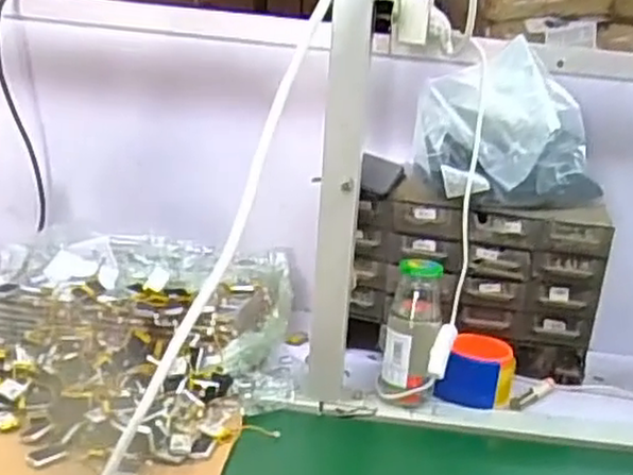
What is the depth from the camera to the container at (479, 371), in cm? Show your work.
Edge pixels: (434, 386), (512, 386)
Physical size across the line of sight: about 9.5 cm
Apparent size = 512 - 434 = 78 px
Focal length: about 770 px
Depth = focal length * physical size / apparent size = 770 * 9.5 / 78 = 93.8 cm
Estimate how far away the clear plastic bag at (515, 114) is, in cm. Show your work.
Edge pixels: (414, 128), (585, 128)
Physical size across the line of sight: about 20.8 cm
Apparent size = 585 - 414 = 171 px
Depth = focal length * physical size / apparent size = 770 * 20.8 / 171 = 93.7 cm
